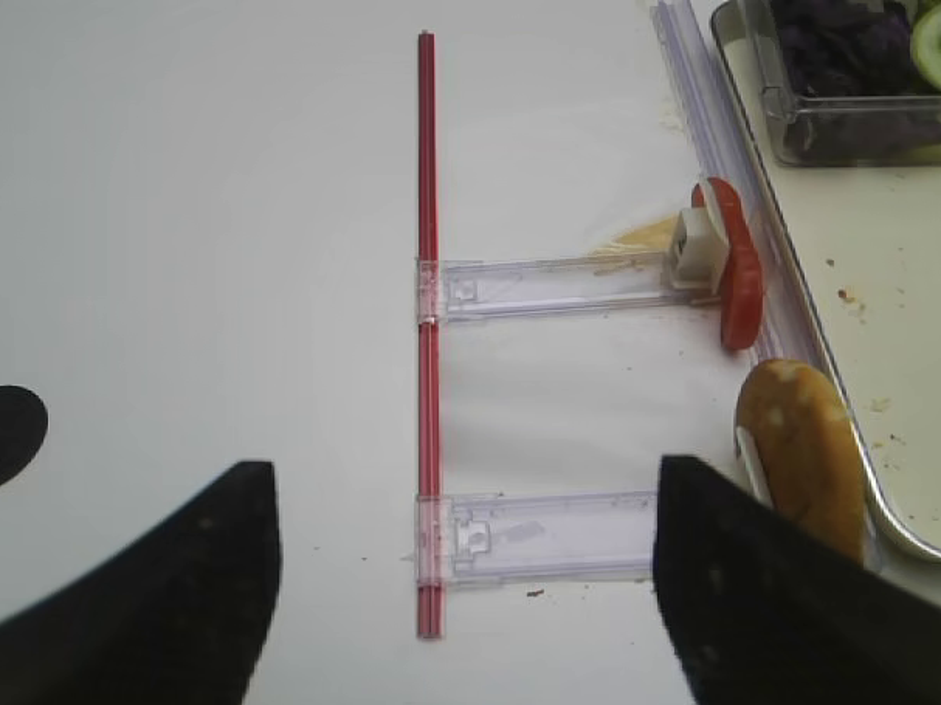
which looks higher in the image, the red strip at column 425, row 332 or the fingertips the red strip at column 425, row 332
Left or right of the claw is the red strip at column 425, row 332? left
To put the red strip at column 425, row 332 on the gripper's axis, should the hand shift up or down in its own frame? down
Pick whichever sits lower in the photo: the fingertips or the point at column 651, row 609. the point at column 651, row 609
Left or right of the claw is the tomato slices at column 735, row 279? right
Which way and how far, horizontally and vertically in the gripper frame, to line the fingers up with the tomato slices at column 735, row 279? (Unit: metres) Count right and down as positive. 0.130, 0.036
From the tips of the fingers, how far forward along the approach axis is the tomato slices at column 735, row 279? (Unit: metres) 0.240
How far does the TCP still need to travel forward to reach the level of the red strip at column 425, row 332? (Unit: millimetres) 268
